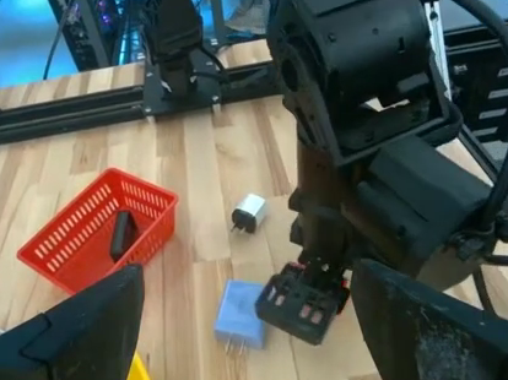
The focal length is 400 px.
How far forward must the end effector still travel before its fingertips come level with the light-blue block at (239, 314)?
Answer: 22.2 cm
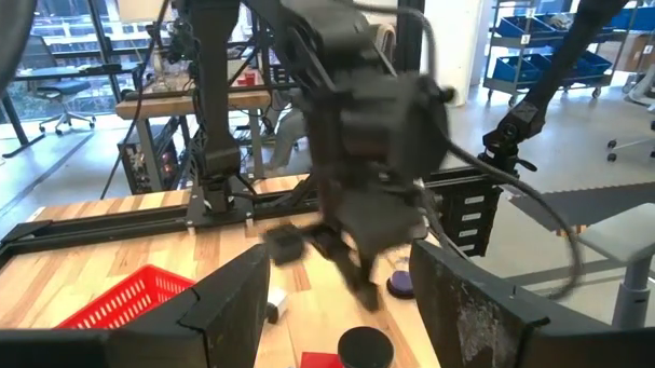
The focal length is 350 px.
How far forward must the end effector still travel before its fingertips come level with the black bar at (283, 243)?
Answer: 19.5 cm
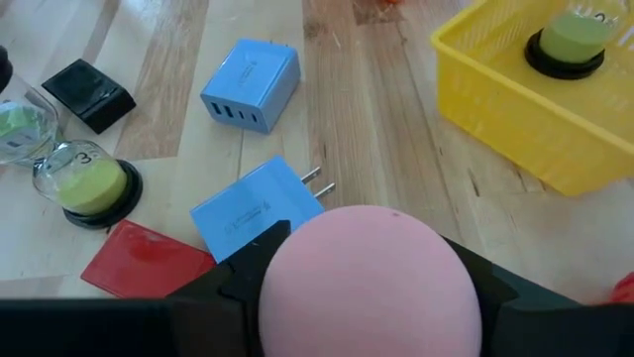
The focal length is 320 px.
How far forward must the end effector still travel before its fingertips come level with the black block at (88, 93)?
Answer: 13.6 cm
